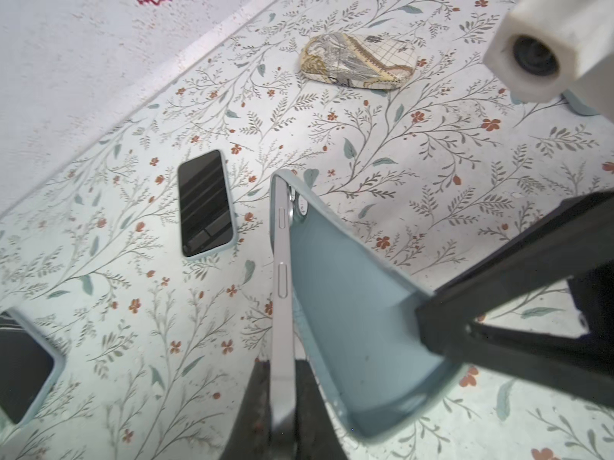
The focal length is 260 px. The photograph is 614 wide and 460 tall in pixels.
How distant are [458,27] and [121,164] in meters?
0.541

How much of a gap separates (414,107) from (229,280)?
30.3cm

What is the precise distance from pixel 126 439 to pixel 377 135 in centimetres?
41.5

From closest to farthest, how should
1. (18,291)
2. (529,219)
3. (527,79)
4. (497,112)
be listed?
(527,79) < (529,219) < (497,112) < (18,291)

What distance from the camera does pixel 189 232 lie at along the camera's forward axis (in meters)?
0.311

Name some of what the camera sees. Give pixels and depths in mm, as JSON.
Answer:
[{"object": "phone", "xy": [281, 255], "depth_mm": 116}]

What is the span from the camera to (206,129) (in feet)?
1.296

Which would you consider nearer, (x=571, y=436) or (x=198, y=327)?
(x=571, y=436)

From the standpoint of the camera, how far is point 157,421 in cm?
24.6

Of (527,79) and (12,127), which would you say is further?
(12,127)

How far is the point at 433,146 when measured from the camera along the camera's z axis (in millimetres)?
308

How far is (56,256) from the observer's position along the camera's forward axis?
0.354 meters

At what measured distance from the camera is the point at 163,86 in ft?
1.523

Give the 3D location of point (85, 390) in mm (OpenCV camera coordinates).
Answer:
(-249, 170, 271)

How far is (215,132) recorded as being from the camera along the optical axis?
1.276ft

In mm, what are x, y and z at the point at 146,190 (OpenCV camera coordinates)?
(-243, -56, 370)

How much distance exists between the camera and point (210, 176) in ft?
1.124

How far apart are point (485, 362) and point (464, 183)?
23.4 cm
